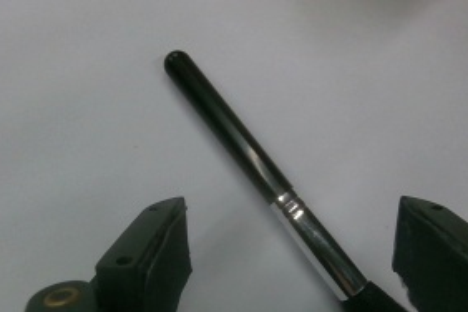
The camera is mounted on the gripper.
To pick up the silver ferrule, how wide is it across? Looks like 1.1 centimetres.
